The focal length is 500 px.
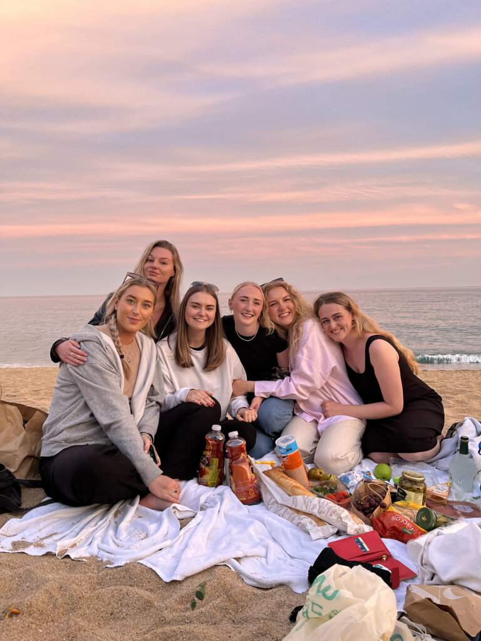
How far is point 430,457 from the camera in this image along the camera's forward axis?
436cm

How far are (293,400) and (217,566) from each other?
7.00 ft

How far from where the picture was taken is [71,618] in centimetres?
225

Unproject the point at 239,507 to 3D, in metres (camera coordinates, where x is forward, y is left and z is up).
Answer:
(3.42, 0.01, -1.28)

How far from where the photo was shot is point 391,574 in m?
2.50

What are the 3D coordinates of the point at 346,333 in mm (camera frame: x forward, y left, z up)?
(4395, -932, -113)

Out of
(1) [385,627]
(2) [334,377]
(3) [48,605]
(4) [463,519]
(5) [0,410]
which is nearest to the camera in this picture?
(1) [385,627]

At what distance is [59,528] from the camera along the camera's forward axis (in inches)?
127

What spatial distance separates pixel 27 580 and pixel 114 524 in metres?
0.77

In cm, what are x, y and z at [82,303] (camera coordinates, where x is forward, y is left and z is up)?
(5819, 1841, 194)

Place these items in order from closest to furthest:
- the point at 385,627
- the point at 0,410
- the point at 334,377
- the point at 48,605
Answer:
the point at 385,627 → the point at 48,605 → the point at 0,410 → the point at 334,377

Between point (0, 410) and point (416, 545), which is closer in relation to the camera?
point (416, 545)

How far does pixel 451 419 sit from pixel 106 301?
4.22m

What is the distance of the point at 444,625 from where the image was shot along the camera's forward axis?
1.99 metres

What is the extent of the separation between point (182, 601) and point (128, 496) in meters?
1.15

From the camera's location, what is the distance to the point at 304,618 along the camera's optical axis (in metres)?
1.73

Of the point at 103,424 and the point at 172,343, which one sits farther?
the point at 172,343

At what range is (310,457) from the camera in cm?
441

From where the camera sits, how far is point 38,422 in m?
3.80

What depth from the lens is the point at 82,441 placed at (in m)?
3.42

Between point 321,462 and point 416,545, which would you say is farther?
point 321,462

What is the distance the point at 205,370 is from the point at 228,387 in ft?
0.89

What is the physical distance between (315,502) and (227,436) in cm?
108
